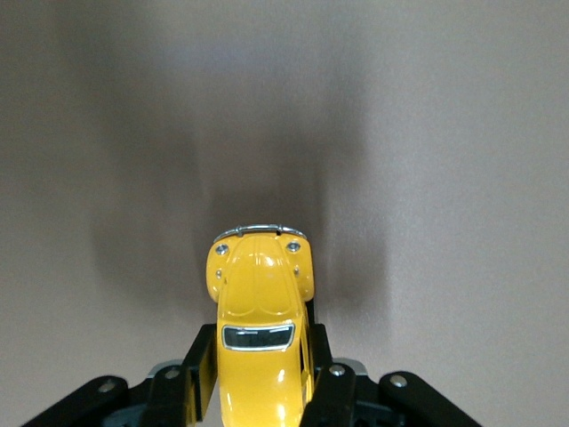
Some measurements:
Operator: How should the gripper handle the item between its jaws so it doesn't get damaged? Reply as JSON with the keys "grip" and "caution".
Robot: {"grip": "hold it by both sides with light, even pressure", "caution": "avoid scratching the glossy paint or squeezing too hard"}
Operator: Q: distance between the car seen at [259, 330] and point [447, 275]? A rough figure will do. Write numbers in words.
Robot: Ninety-two millimetres.
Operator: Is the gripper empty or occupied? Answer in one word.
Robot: Occupied
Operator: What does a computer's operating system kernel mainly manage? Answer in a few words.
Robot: Hardware and system resources
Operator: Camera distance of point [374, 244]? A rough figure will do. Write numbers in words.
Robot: One hundred sixty millimetres.
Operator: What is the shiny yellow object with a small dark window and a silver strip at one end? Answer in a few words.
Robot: A toy car
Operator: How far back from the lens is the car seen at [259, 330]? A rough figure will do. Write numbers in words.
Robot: One hundred thirty-two millimetres.
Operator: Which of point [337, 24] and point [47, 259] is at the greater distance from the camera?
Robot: Point [47, 259].
